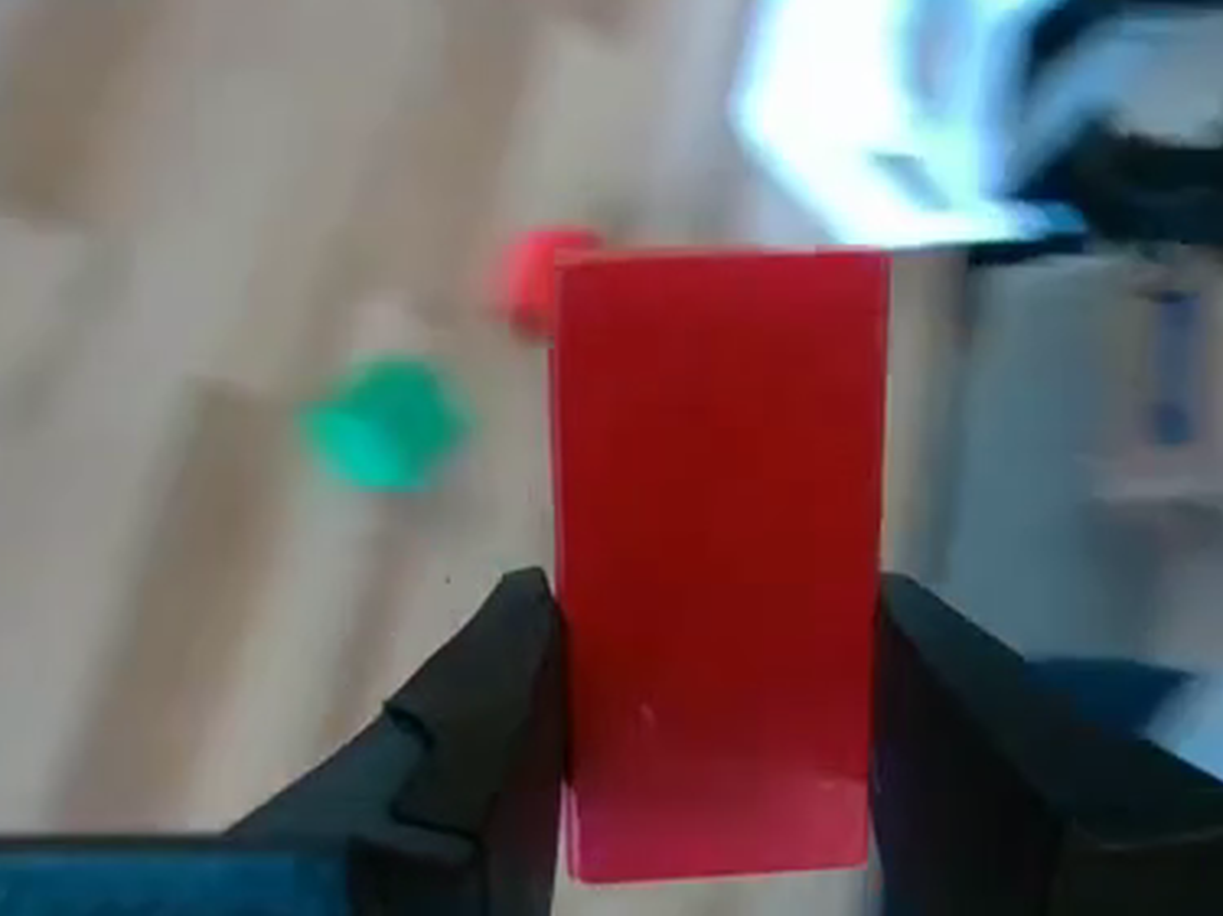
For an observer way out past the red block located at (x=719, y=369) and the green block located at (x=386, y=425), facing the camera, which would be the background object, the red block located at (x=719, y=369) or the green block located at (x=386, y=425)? The red block
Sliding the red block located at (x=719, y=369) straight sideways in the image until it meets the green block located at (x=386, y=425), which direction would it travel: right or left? Left
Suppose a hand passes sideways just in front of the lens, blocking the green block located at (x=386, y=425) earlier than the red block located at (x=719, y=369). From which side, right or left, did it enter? Left
